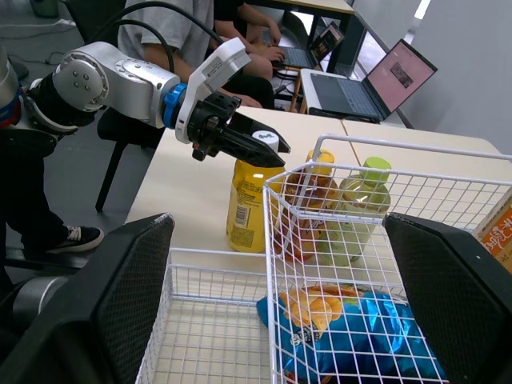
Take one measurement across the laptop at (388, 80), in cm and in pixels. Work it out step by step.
Real span ~ 36.2 cm
Edges: (322, 107), (431, 64)
Apparent span = sqrt((431 - 322)**2 + (107 - 64)**2) = 117 px
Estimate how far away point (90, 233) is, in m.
1.210
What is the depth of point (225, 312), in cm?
35.6
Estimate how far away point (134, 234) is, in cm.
7.6
